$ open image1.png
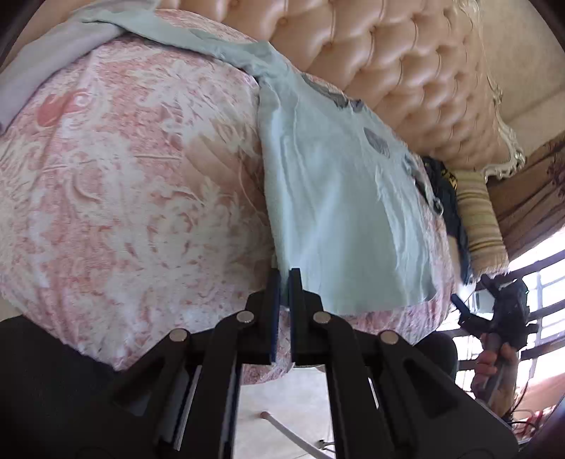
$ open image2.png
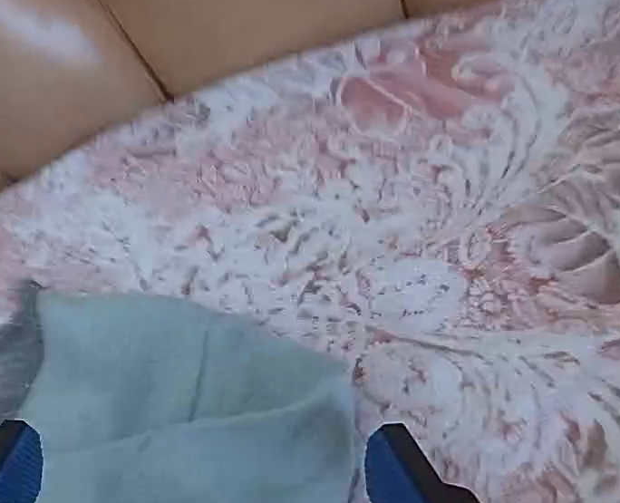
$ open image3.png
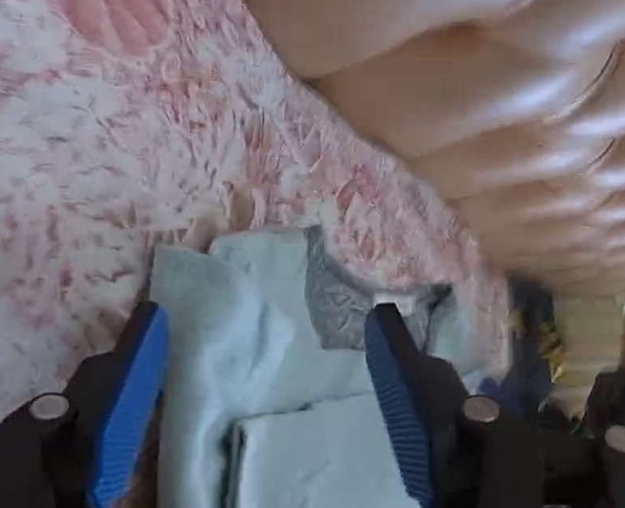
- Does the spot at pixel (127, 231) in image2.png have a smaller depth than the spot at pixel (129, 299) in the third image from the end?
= No
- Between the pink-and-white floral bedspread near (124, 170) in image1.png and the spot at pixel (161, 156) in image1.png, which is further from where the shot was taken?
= spot at pixel (161, 156) in image1.png
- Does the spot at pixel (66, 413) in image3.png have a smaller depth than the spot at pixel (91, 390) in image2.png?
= Yes
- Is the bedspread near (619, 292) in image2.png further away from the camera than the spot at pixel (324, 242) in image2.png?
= No
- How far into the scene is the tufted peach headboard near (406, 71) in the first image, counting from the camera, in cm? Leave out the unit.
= 48.1
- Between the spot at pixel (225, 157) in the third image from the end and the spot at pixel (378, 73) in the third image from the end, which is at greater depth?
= spot at pixel (378, 73) in the third image from the end
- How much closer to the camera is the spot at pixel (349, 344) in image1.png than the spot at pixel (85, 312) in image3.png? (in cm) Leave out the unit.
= 5.6
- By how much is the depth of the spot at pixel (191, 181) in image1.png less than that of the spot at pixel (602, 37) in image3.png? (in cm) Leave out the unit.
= 10.7
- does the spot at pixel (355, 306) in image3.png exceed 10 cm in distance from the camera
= Yes
